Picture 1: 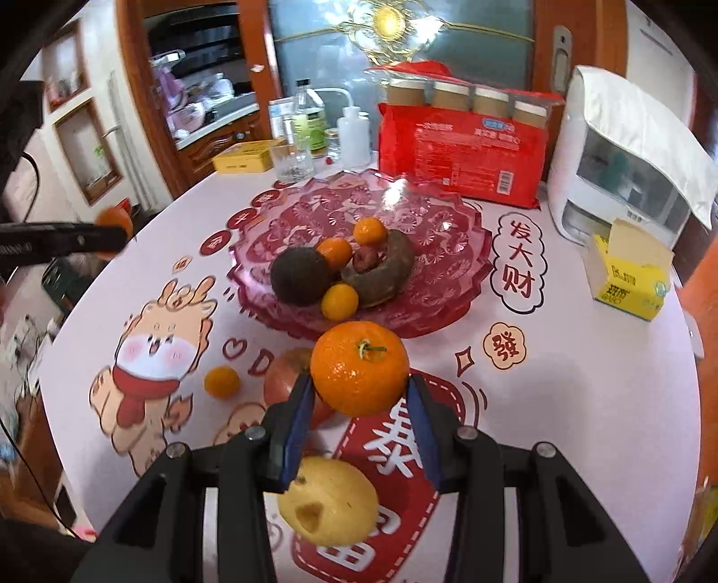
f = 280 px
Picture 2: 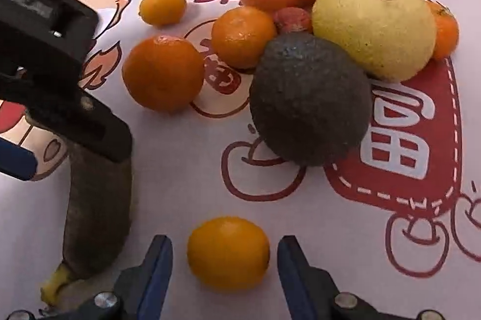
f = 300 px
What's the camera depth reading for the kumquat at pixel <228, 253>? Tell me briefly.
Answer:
11.4 centimetres from the camera.
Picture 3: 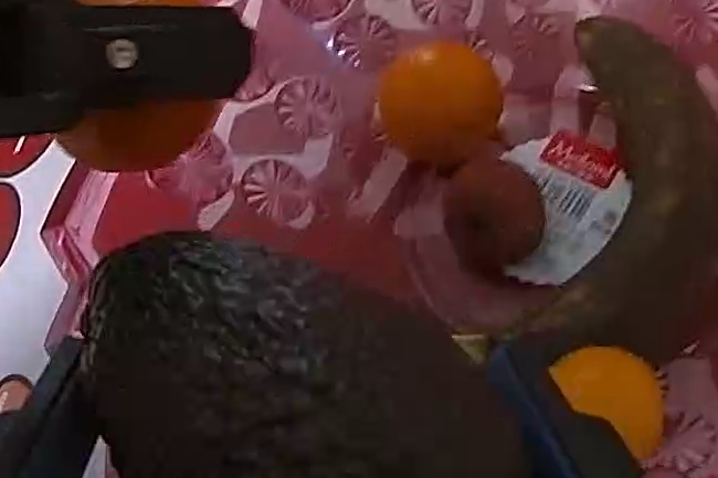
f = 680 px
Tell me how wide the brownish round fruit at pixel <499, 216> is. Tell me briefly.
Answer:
3.1 centimetres wide.
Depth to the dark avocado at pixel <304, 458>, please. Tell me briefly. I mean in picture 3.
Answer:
Somewhere near 7.4 centimetres.
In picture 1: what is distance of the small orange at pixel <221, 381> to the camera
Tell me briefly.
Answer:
About 22.7 centimetres from the camera.
